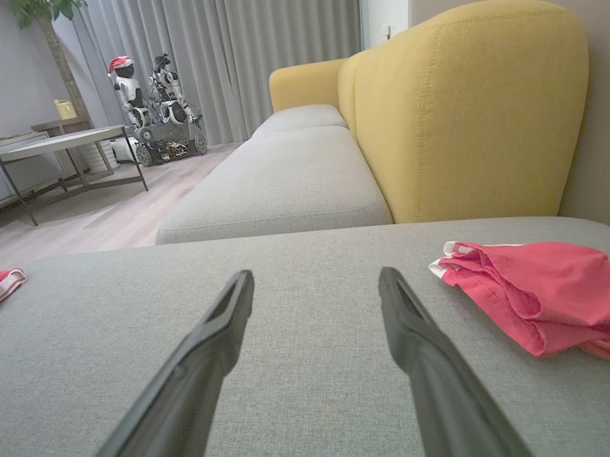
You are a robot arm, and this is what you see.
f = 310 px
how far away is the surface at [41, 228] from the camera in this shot It's 195.4 cm away.
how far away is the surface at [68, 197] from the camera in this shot It's 245.7 cm away.
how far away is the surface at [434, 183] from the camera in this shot It's 59.8 cm away.
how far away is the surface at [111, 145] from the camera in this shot It's 347.1 cm away.
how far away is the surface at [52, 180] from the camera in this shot It's 254.7 cm away.
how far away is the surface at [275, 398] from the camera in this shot It's 24.1 cm away.
